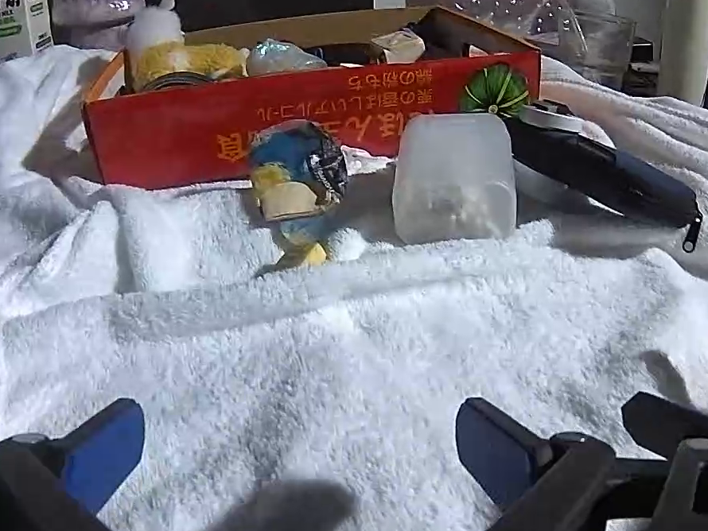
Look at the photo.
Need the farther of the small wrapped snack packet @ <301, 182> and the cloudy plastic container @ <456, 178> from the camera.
Of the small wrapped snack packet @ <301, 182> and the cloudy plastic container @ <456, 178>, the one sitting further away is the small wrapped snack packet.

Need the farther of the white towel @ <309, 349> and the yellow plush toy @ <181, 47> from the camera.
Of the white towel @ <309, 349> and the yellow plush toy @ <181, 47>, the one sitting further away is the yellow plush toy.

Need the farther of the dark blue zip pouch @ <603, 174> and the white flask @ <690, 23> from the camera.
Of the dark blue zip pouch @ <603, 174> and the white flask @ <690, 23>, the one sitting further away is the white flask.

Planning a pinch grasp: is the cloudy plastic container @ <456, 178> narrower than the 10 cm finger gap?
yes

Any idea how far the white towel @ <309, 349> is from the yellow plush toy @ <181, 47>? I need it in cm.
The direct distance between the white towel @ <309, 349> and the yellow plush toy @ <181, 47> works out to 36.3 cm.

